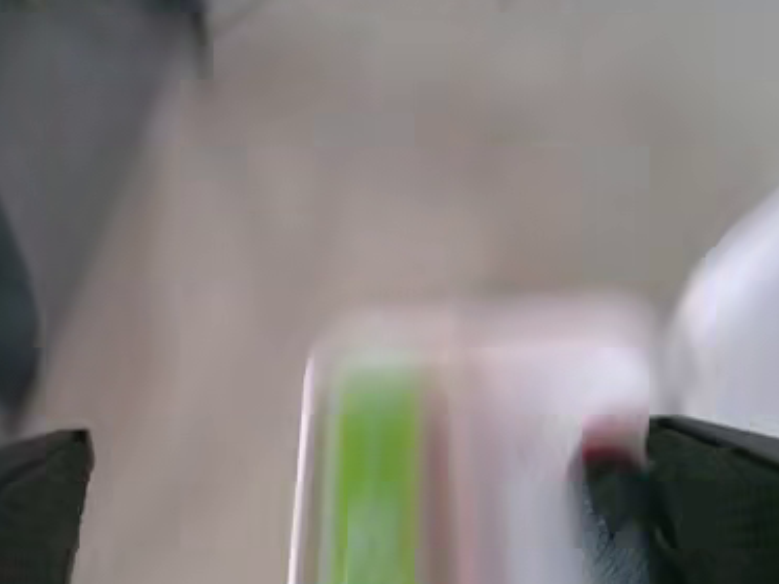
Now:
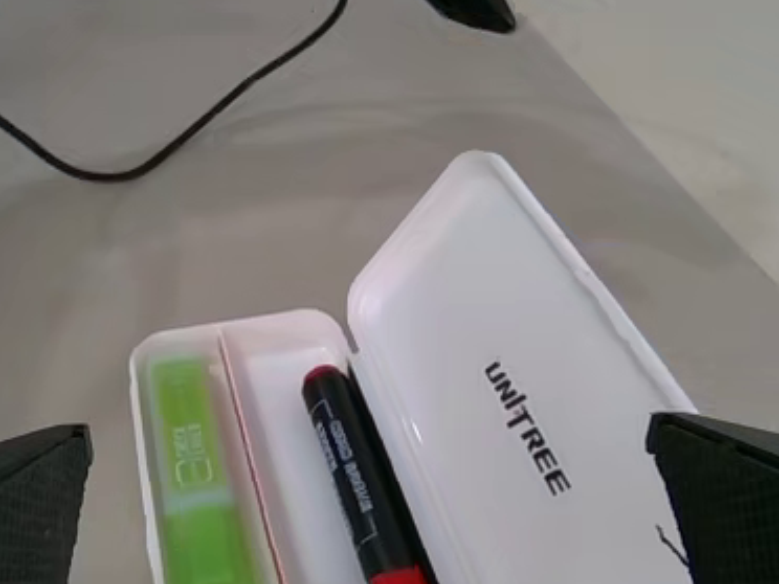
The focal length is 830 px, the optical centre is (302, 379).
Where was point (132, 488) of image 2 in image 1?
out of view
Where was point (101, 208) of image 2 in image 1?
[324, 123]
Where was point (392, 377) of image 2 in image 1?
hidden
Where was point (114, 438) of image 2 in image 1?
[275, 499]
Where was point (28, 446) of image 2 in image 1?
on the gripper
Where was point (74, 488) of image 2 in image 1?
on the gripper
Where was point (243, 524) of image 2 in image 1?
out of view
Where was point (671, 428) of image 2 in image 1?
on the gripper
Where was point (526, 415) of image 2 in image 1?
out of view
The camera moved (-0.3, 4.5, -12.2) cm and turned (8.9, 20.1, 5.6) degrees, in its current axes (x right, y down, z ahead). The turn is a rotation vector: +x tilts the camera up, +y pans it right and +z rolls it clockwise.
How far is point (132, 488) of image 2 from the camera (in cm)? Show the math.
In image 1: out of view, so can't triangulate
Estimated depth ≈ 30.1 cm
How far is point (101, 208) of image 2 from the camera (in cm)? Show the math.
In image 1: (324, 123)
Lens distortion: small
With the camera's turn undone = (324, 123) rotated by (-8.9, -20.1, -5.6) degrees = (7, 263)
Shift in x = 7 - 101 = -94 px
Pixels from centre = 7 - 302 = -295 px
Depth = (focal length · move right - pixels from centre · move ahead) / shift = (830 · (-0.3) - (-295) · (-12.2)) / (-94) = (-249 - 3599) / (-94) = -3848 / (-94) = 40.9 cm
